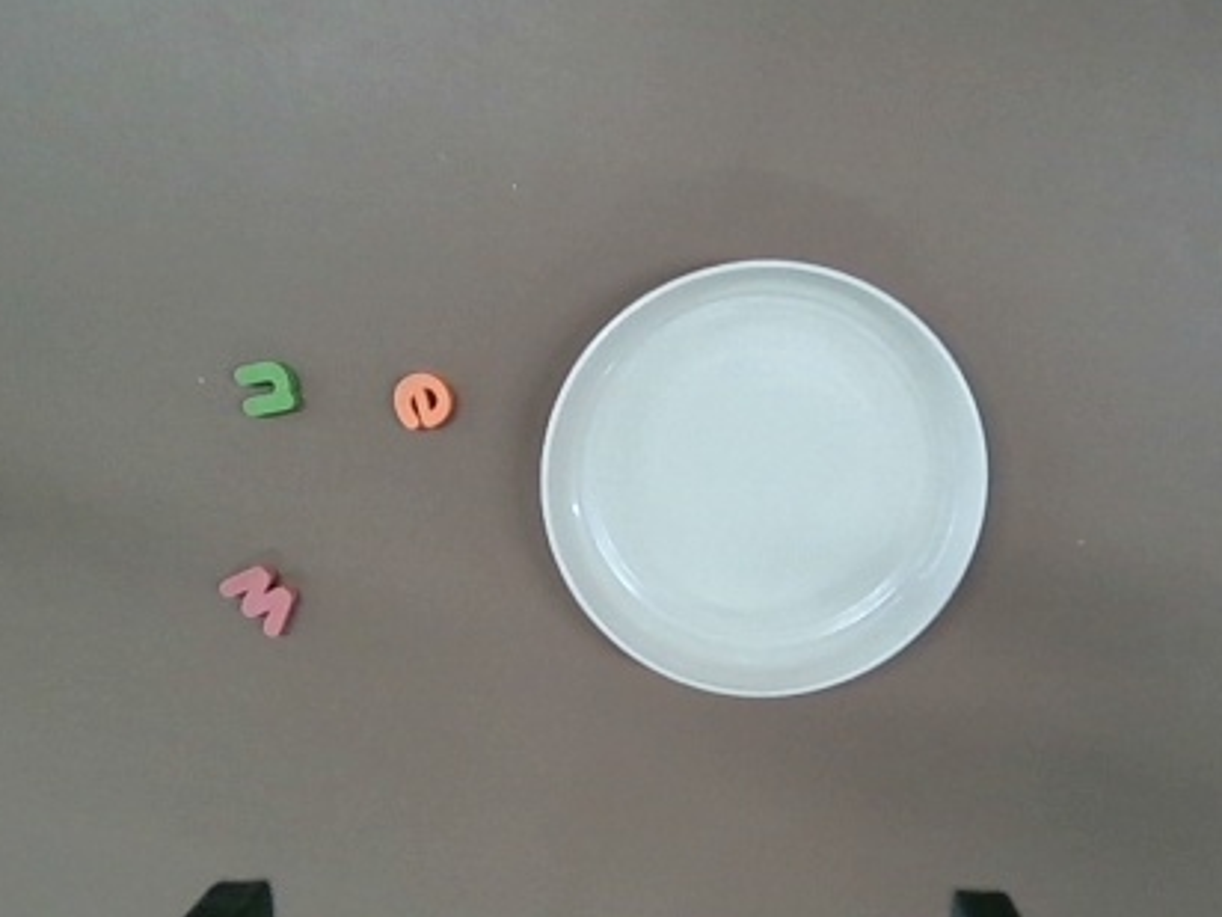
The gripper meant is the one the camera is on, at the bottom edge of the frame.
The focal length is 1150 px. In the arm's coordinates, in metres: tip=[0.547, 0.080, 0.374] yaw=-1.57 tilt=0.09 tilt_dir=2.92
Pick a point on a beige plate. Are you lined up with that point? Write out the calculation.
Beige plate: pixel (766, 479)
Spot straight below the gripper: (682, 466)
Error right in the image ≈ 0.038 m
Error up in the image ≈ -0.006 m
Image right, in the arm's axes = (cos(yaw), sin(yaw)) = (cos(-1.57), sin(-1.57)) = (0.001, -1.000)
Image up, in the arm's axes = (-sin(yaw), cos(yaw)) = (1.000, 0.001)
Move = error right × image right + error up × image up = 0.038 × (0.001, -1.000) + (-0.006) × (1.000, 0.001) = (-0.006, -0.038) m
New position = tip + move = (0.547, 0.080) + (-0.006, -0.038) = (0.541, 0.042) m
Length of the move = √((-0.006)² + (-0.038)²) = 0.038 m
Lined up (within 0.02 m)? 0.038 ≥ 0.02, so no
